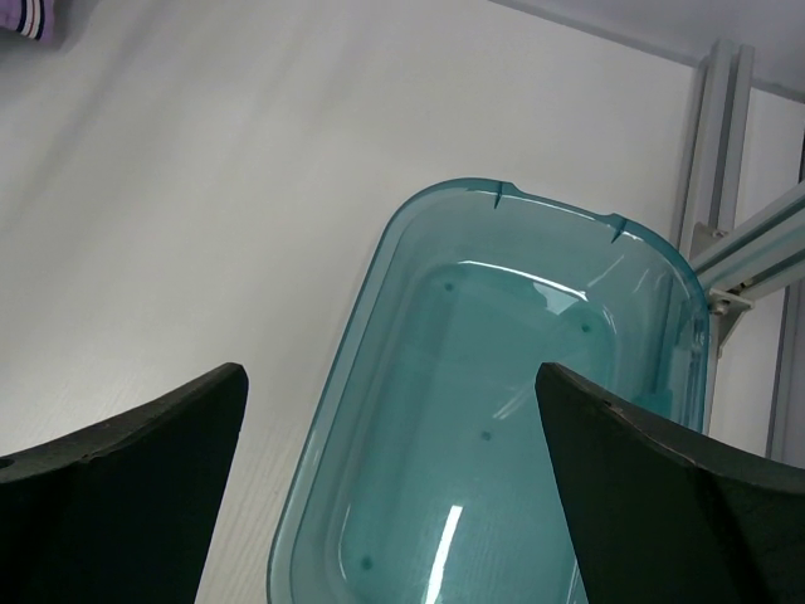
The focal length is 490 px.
If we only count the gripper's forward direction, how far is the teal tub @ [364, 315] from the fingertips, in cm? Leave out the unit.
Answer: 14.2
My fingers vs the teal tub @ [364, 315]: how far apart, left to right, in cm?
Answer: 2.3 left
